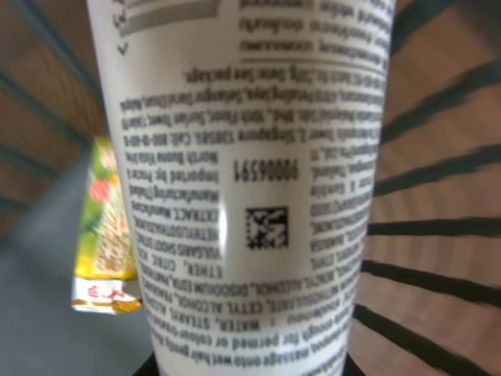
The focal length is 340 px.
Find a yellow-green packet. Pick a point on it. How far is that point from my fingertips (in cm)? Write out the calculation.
Where the fingertips would meet: pixel (239, 309), depth ≈ 9.5 cm
Yellow-green packet: pixel (105, 290), depth ≈ 25.9 cm
Ahead = object depth − fingertip depth = 25.9 − 9.5 = 16.4 cm
Right of the fingertips ≈ -10.4 cm
Down from the fingertips ≈ 4.4 cm
Distance = √(ahead² + right² + down²) = √(16.4² + (-10.4)² + 4.4²) = 19.9 cm
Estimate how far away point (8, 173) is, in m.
0.238
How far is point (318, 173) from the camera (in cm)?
5.3
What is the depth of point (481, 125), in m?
0.143
